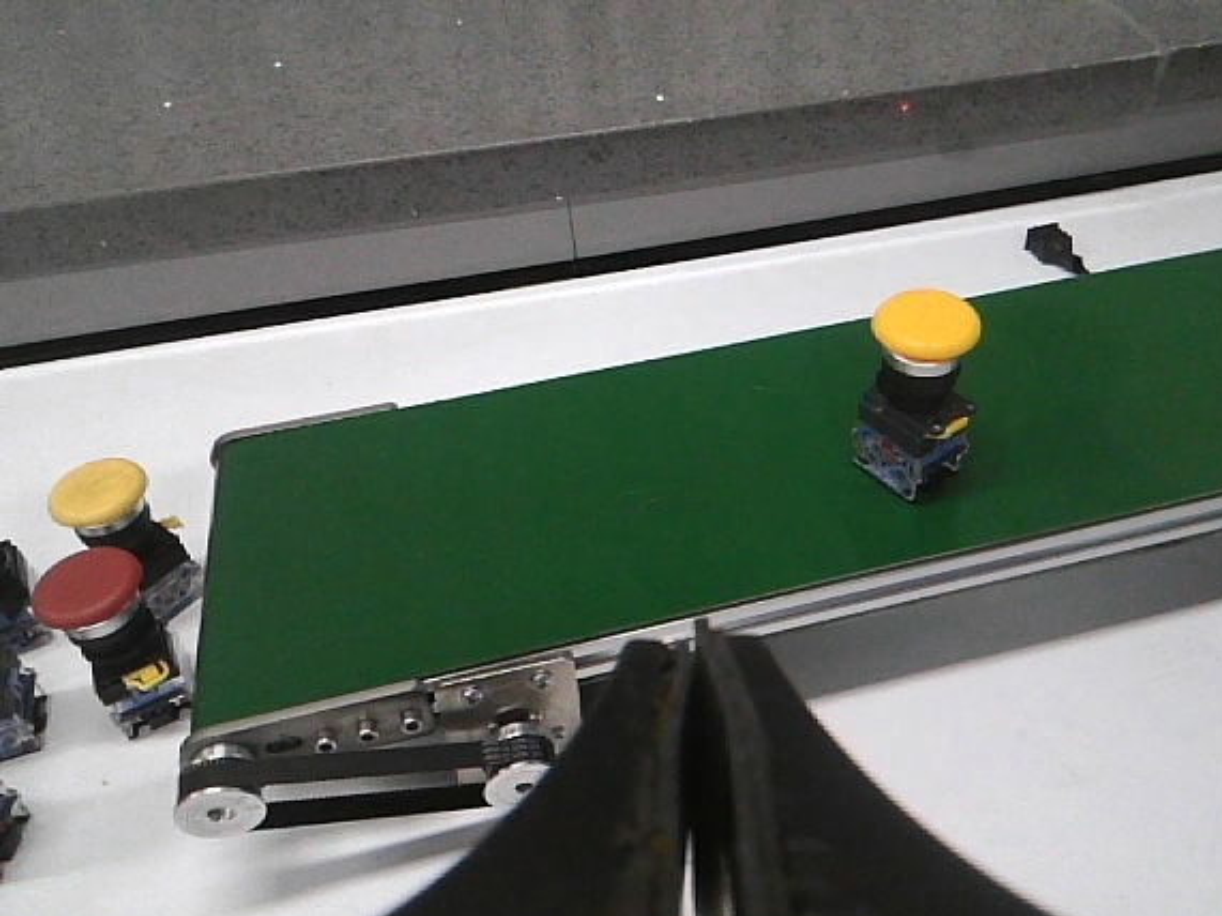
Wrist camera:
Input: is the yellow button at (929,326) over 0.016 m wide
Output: Yes.
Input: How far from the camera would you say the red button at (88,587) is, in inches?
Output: Approx. 15.5 in.
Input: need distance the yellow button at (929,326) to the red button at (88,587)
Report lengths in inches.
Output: Approx. 12.7 in.
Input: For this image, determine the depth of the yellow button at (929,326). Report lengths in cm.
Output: Approx. 36.8 cm.
